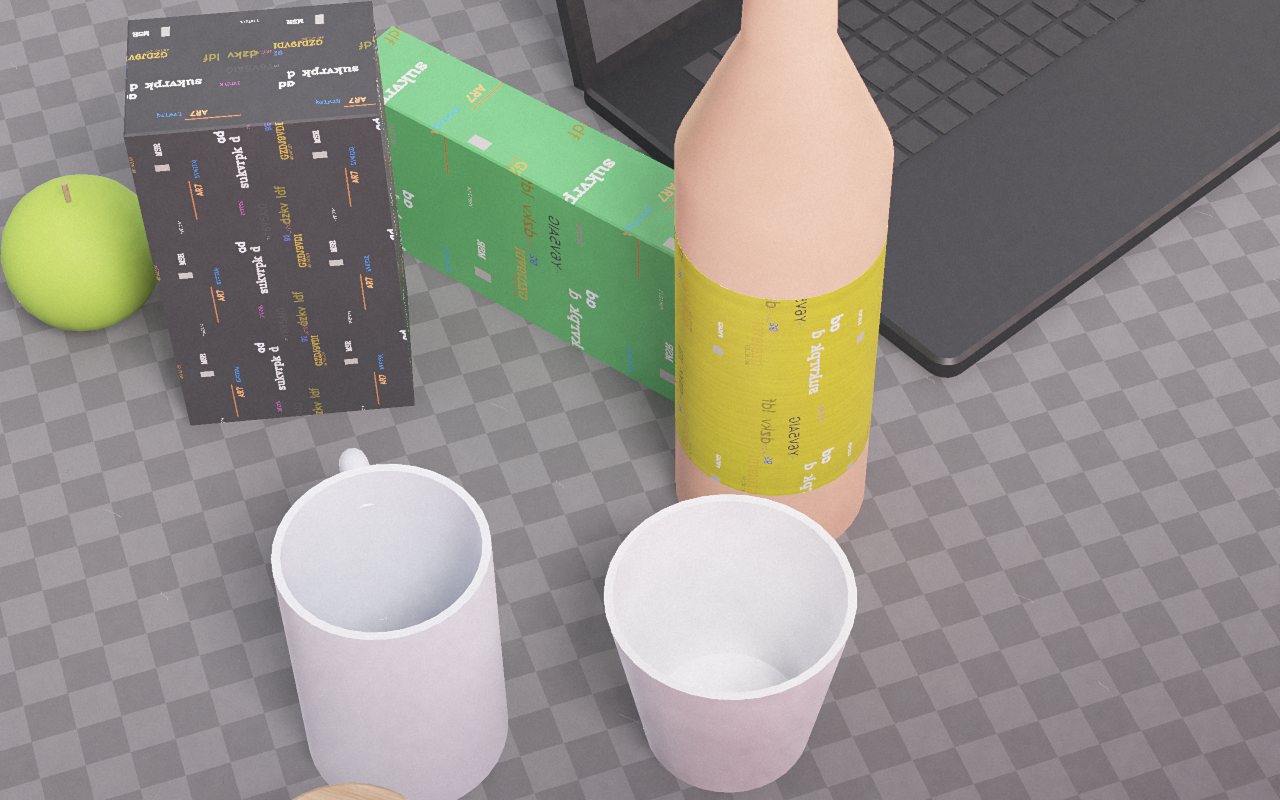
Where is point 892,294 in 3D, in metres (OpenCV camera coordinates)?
(0.106, -0.045, 1.069)

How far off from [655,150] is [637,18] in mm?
67

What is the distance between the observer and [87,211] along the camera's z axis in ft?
3.408

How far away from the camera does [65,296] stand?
3.405 feet

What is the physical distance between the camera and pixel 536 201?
1.015 metres

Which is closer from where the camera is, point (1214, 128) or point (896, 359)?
point (896, 359)

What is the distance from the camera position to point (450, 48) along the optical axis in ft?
3.905

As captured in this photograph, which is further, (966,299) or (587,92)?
(587,92)

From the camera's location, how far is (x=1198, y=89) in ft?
3.766

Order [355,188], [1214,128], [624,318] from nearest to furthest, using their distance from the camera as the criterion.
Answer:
[355,188]
[624,318]
[1214,128]

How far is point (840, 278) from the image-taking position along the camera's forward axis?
880mm

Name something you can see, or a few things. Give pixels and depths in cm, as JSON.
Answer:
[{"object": "cup", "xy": [729, 632], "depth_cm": 95.4}]

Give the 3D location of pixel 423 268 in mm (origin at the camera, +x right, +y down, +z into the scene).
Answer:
(-94, -57, 1099)

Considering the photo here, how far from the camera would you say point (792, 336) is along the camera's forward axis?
35.23 inches

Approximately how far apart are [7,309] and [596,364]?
0.837 ft

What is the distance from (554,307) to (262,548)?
0.160m

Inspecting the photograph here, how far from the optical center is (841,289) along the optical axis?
88.5 cm

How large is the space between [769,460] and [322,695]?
0.626 ft
